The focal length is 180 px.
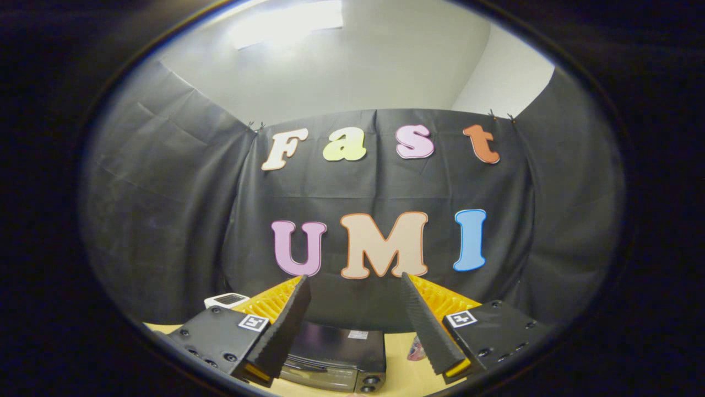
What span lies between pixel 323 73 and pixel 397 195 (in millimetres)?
1967

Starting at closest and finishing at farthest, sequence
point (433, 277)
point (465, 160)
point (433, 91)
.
1. point (433, 277)
2. point (465, 160)
3. point (433, 91)

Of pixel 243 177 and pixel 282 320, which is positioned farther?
pixel 243 177

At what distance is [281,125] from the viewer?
3.662ft

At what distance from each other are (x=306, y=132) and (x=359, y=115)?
350 millimetres

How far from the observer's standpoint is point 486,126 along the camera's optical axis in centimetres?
76.1

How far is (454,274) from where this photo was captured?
1.948 feet

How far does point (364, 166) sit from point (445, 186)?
0.38m

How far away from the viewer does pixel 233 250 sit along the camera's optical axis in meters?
0.80

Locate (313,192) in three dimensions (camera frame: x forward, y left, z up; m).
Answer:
(0.817, 0.200, 0.069)

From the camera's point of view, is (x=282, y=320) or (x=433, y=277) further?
(x=433, y=277)

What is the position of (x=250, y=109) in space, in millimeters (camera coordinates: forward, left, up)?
(1899, 1525, 1588)

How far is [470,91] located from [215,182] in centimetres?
244.6

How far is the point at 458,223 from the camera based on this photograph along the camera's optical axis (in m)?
0.64

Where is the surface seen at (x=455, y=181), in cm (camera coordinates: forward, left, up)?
(70.1, -43.4, 12.4)

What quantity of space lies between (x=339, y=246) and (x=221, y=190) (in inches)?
31.45

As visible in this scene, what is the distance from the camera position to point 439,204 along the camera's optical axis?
0.68 m

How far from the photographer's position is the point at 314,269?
0.70 meters

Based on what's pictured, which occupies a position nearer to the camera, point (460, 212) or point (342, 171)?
point (460, 212)

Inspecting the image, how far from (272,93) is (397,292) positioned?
8.697 ft

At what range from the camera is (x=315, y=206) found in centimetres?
78.9

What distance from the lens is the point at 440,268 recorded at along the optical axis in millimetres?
611

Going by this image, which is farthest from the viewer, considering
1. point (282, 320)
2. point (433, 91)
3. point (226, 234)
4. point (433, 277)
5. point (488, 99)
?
point (433, 91)
